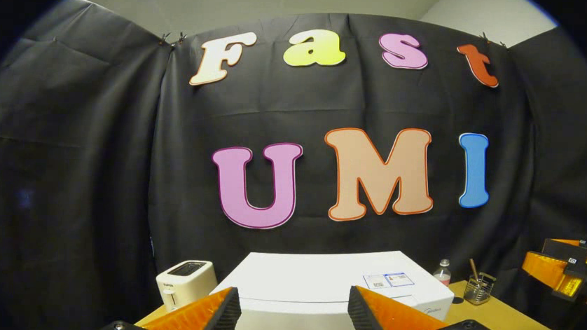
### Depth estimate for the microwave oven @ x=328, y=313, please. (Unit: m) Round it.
Around 0.24 metres.

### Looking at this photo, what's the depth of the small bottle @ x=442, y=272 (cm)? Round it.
The camera is 47 centimetres from the small bottle @ x=442, y=272.

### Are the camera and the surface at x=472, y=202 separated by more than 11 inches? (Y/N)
Y

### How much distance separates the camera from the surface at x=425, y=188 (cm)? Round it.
The surface at x=425, y=188 sits about 60 centimetres away.

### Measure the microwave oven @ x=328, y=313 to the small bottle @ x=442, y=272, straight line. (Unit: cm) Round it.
Around 47 centimetres, point to point.

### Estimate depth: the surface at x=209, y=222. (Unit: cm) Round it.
Roughly 70 centimetres.

